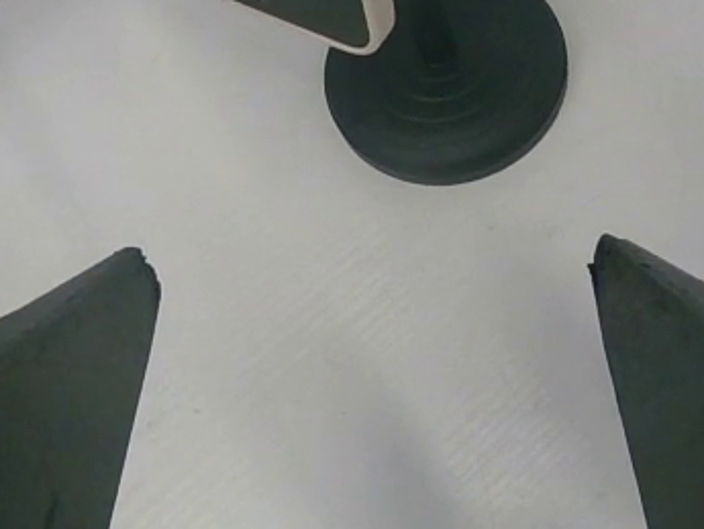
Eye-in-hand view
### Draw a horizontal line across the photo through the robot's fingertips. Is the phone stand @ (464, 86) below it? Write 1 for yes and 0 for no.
0

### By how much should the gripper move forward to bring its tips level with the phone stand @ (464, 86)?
approximately 169 millimeters

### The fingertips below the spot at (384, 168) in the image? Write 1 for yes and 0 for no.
1

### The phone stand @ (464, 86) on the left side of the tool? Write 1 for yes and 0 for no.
0

